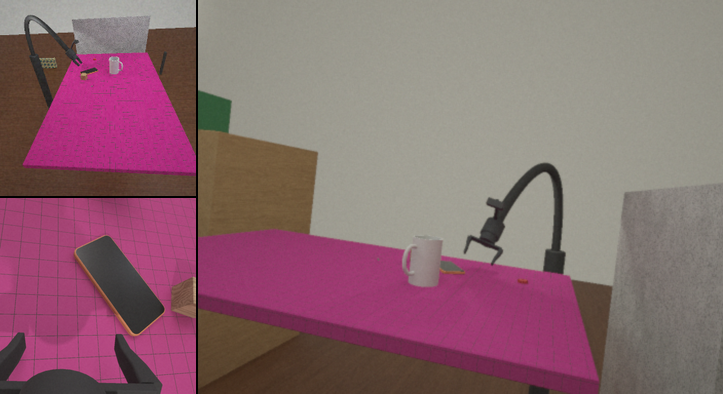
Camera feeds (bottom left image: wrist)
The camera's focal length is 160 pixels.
Calculate the gripper-frame translation, excluding approach, that aligns the gripper with the phone at (119, 284). A rough figure will do.

6 cm right, 4 cm up.

How far ahead, along the approach direction, is the phone at (119, 284) from the gripper fingers? A rough figure will do.

8 cm.

Estimate the left/right move needed to align the gripper with the block at (190, 298). A rough figure will do.

15 cm right.

